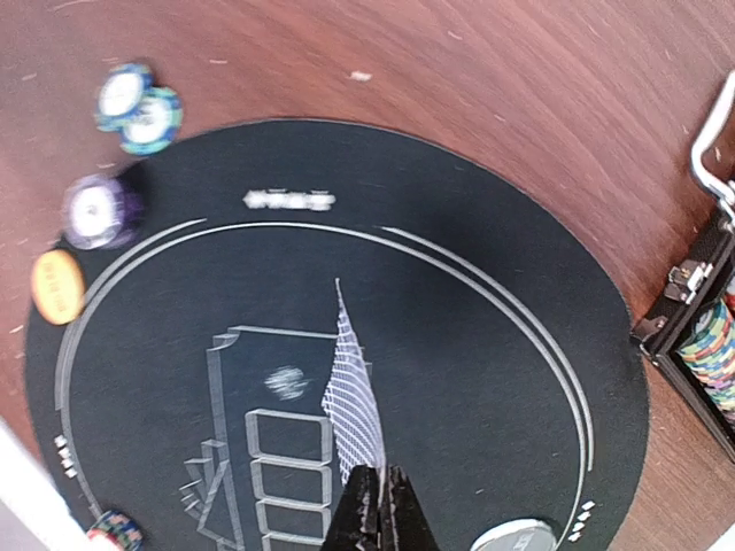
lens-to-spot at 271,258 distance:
193 millimeters
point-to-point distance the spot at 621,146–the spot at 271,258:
199 millimeters
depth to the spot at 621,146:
177 millimeters
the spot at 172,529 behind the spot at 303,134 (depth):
48 millimeters
